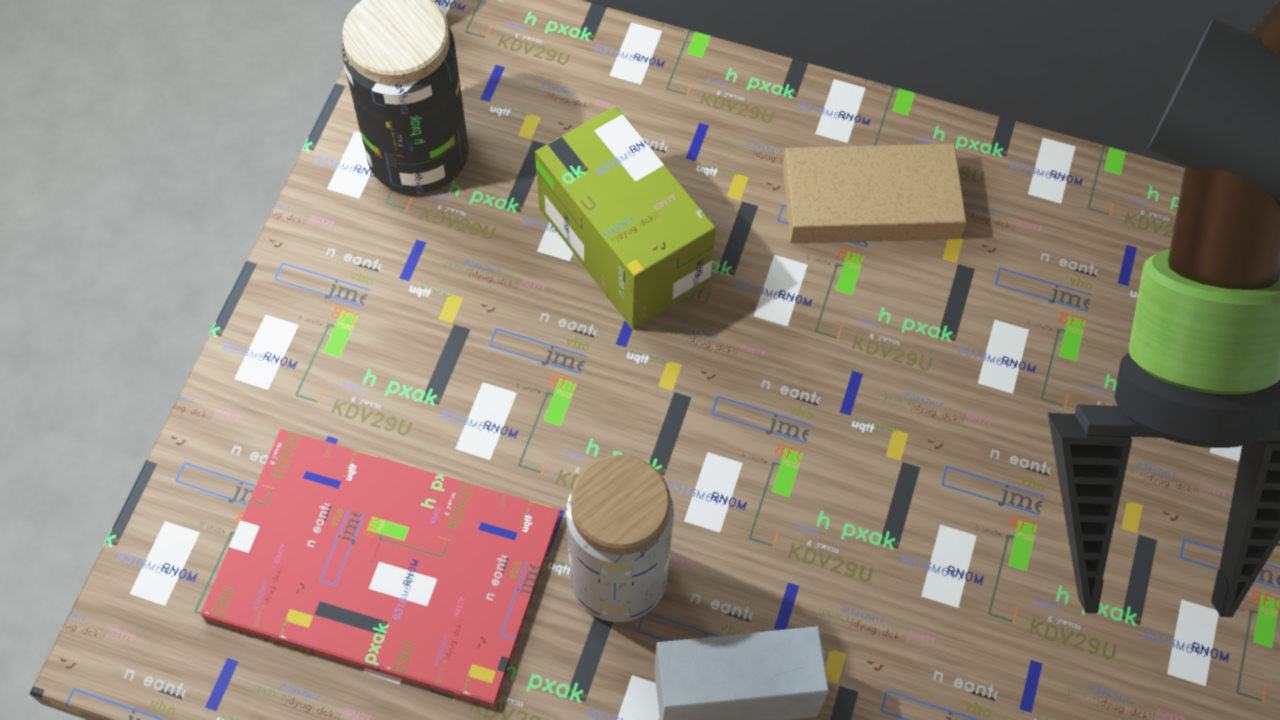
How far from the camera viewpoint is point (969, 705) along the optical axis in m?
1.072

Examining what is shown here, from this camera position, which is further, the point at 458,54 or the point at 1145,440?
the point at 458,54

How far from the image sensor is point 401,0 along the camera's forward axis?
112.3cm

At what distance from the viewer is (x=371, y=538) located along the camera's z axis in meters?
1.103

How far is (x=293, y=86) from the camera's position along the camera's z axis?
2.118 metres

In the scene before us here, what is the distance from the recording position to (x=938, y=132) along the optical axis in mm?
1267

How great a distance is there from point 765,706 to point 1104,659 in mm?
236

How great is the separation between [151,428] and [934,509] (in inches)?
42.81

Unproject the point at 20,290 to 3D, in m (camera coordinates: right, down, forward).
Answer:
(-0.741, -0.083, 1.981)

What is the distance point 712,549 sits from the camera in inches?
43.91

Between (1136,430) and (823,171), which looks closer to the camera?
(1136,430)

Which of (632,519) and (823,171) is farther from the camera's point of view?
(823,171)

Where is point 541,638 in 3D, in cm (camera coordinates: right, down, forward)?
(-6.5, 18.3, 108.6)

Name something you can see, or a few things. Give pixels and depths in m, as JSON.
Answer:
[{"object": "box", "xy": [624, 216], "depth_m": 1.136}, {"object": "book", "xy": [384, 566], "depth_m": 1.095}]

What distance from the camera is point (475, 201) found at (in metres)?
1.232

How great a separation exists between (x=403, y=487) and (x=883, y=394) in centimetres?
34.1

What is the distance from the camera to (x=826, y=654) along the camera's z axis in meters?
1.085

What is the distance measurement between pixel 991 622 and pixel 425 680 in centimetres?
37.3
